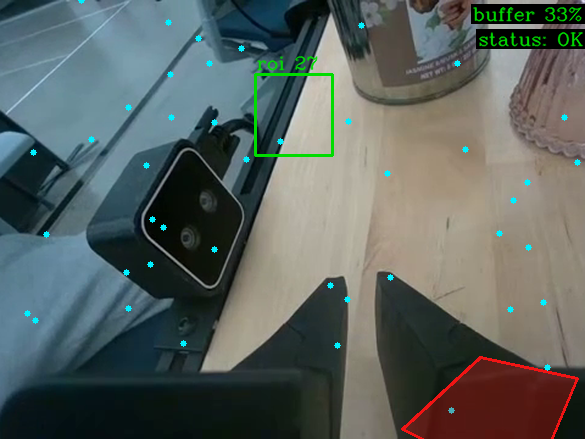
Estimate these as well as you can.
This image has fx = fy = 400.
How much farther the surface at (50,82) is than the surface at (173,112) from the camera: 121.6 cm.
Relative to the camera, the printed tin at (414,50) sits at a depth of 18.3 cm.
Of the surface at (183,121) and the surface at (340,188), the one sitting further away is the surface at (183,121).
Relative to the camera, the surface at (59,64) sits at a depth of 348.9 cm.
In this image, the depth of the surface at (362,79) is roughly 21.0 cm.
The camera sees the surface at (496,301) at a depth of 12.3 cm.
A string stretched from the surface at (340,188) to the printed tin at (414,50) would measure 7.5 cm.
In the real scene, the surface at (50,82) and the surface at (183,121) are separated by 202.7 cm, point to point.
